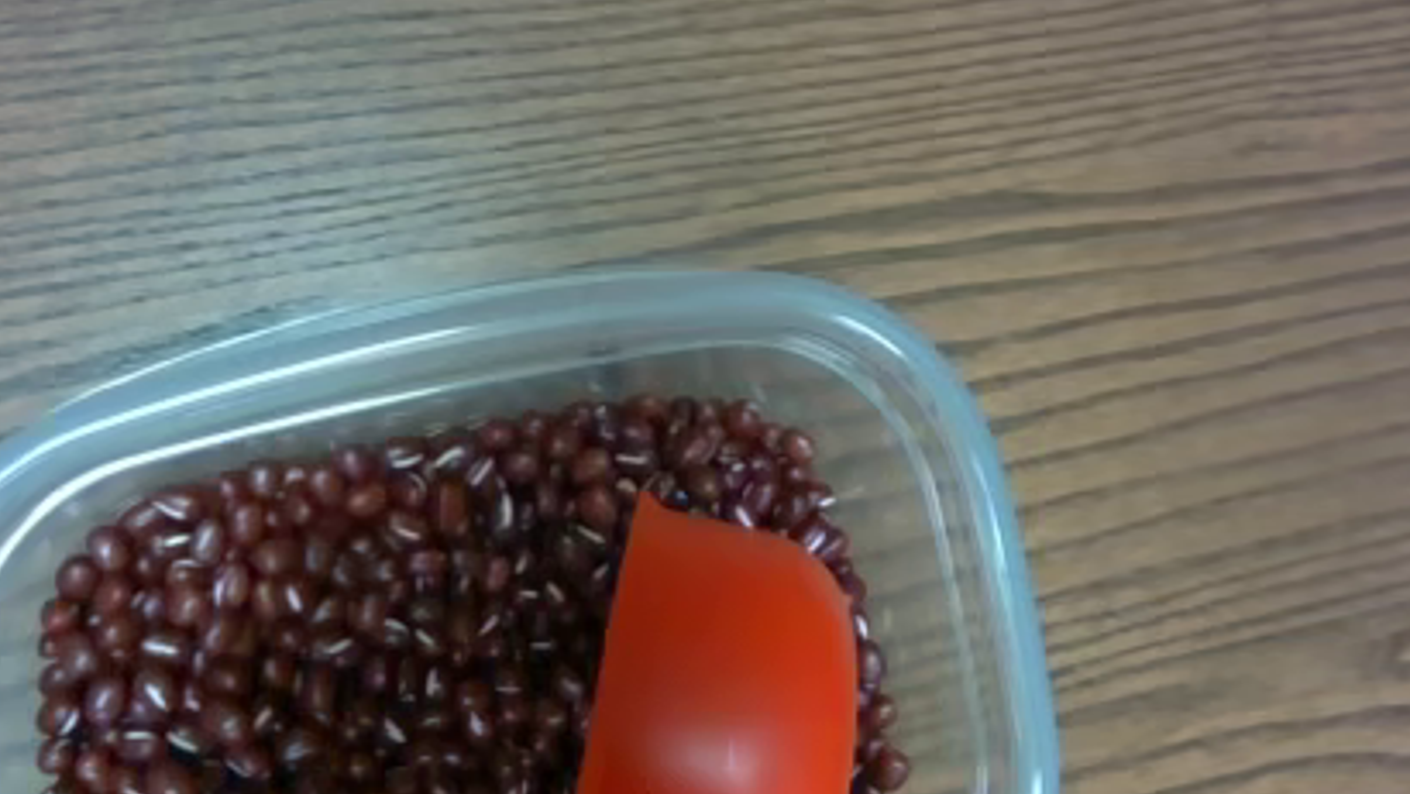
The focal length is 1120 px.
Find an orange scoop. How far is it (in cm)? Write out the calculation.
Location: (723, 716)
Edges: (590, 739), (847, 787)
Apparent span = √((847 − 590)² + (787 − 739)²) = 261 px
Physical span ≈ 3.1 cm
Distance = focal length × physical span / apparent span = 1120 × 3.1 / 261 = 13.3 cm
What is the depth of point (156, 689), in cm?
16.4
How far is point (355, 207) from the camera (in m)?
0.218
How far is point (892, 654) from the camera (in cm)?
19.8
